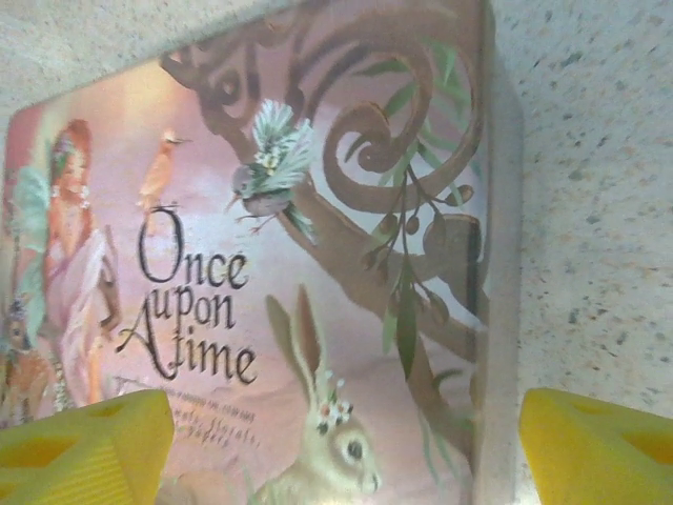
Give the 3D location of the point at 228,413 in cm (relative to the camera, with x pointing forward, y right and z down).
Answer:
(12.6, -3.3, 4.8)

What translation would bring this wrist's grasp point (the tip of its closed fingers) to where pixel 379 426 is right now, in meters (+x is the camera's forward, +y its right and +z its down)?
(0.005, 0.008, 0.006)

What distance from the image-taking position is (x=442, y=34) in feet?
0.303

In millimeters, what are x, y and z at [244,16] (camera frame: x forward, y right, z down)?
(245, -56, -144)

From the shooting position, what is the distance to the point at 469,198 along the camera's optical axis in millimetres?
89

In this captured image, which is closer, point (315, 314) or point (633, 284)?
point (315, 314)

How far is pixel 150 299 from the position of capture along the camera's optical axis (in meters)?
0.148

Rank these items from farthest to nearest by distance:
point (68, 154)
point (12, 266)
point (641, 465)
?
point (12, 266)
point (68, 154)
point (641, 465)

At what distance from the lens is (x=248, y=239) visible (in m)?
0.123

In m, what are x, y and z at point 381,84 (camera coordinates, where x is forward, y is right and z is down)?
(0.100, 0.011, -0.042)

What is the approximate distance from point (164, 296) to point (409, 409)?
0.094 m

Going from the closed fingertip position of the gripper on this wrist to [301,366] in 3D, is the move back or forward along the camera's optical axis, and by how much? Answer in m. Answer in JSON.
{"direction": "forward", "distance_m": 0.018}

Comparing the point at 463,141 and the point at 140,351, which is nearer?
the point at 463,141

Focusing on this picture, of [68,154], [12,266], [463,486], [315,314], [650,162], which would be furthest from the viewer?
[12,266]

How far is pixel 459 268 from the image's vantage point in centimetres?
8.9

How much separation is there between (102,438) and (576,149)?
0.554 ft

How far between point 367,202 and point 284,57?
0.168 feet

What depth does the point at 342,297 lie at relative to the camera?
0.104 m

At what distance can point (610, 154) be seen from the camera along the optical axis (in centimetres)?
14.6

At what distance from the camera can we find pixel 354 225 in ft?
0.338

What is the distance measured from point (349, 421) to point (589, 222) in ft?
0.374

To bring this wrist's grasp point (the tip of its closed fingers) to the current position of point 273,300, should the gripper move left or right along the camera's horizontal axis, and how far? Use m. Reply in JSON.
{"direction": "left", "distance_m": 0.020}

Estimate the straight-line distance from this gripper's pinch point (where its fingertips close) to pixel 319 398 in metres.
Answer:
0.016

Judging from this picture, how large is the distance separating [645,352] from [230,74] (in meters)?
0.166

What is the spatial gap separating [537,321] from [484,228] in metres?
0.087

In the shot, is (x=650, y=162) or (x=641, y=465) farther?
(x=650, y=162)

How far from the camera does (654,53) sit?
14.1 cm
